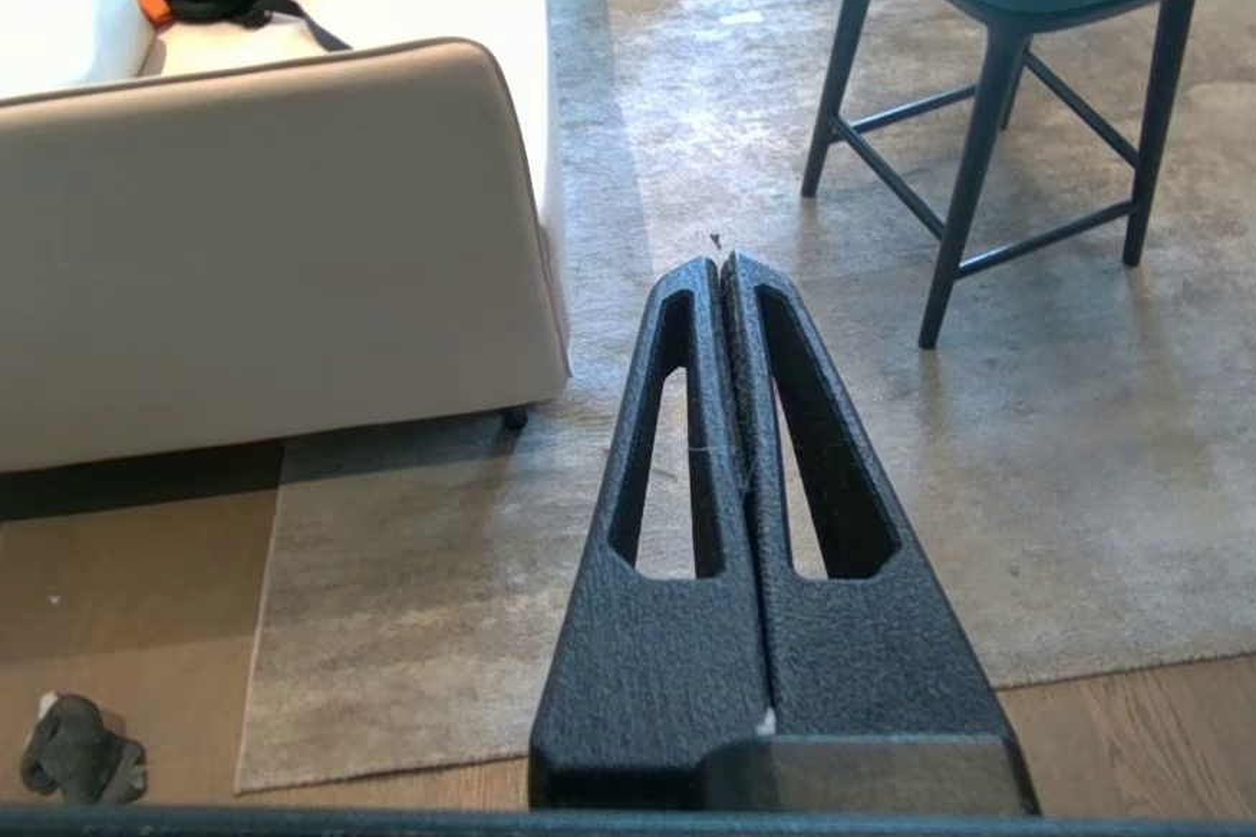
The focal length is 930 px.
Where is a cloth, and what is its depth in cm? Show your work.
Position in the image: (79, 750)
Edge pixels: (30, 735), (147, 774)
Apparent size = √((147 - 30)² + (774 - 735)²) = 123 px
Real size ≈ 13.5 cm
Depth = focal length · real size / apparent size = 930 · 13.5 / 123 = 102.1 cm
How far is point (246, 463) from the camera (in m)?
1.329
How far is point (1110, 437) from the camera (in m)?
1.256
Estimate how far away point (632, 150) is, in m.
1.681
